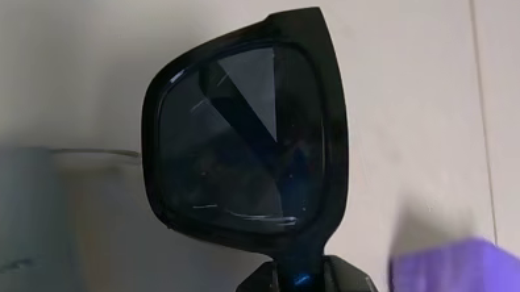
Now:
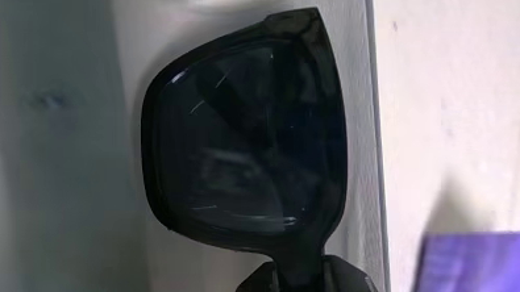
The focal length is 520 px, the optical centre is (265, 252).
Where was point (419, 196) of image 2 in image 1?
[375, 225]
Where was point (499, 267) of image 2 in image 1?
[458, 276]
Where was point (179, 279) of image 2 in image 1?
out of view
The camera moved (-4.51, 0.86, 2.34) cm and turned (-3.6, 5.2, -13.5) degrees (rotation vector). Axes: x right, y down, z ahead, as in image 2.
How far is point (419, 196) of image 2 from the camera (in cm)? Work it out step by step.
In image 1: (375, 225)
Lens distortion: small
With the camera's turn undone = (375, 225) rotated by (3.6, -5.2, 13.5) degrees = (334, 214)
Shift in x = 334 - 419 = -85 px
Pixels from centre = 334 - 265 = 69 px
Depth = (focal length × move right - pixels from centre × move ahead) / shift = (520 × (-4.51) - 69 × 2.34) / (-85) = (-2345.2 - 161.46) / (-85) = -2506.66 / (-85) = 29.5 cm
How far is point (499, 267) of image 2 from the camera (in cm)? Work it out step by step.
In image 1: (458, 276)
Lens distortion: small
With the camera's turn undone = (458, 276) rotated by (3.6, -5.2, 13.5) degrees = (399, 281)
Shift in x = 399 - 499 = -100 px
Pixels from centre = 399 - 265 = 134 px
Depth = (focal length × move right - pixels from centre × move ahead) / shift = (520 × (-4.51) - 134 × 2.34) / (-100) = (-2345.2 - 313.56) / (-100) = -2658.76 / (-100) = 26.6 cm
